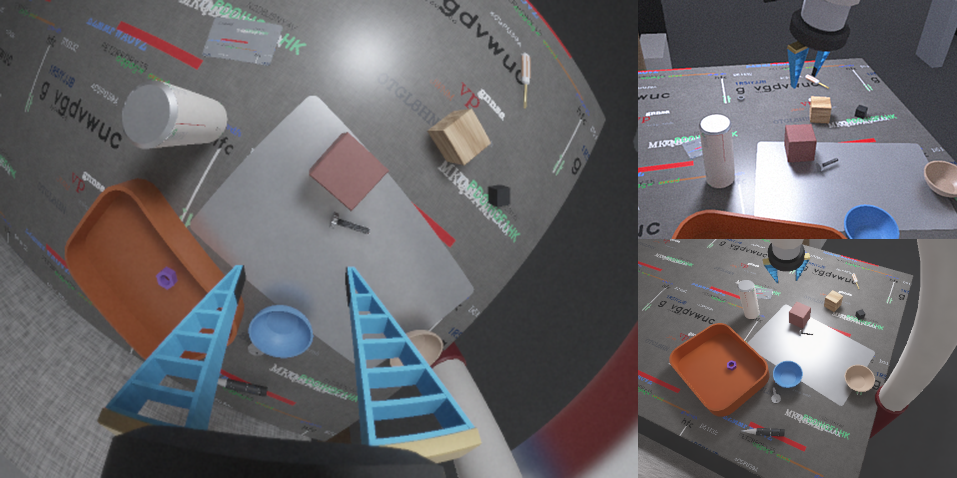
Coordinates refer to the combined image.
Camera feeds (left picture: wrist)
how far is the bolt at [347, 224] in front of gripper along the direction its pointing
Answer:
18.2 centimetres
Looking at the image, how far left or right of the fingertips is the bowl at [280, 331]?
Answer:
left: 4.4 centimetres
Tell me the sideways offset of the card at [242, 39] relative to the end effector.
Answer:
left: 7.7 centimetres
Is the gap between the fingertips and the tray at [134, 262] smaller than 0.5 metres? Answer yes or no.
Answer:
yes
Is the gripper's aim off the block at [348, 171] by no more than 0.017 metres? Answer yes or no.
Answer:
no
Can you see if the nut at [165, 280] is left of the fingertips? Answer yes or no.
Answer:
yes
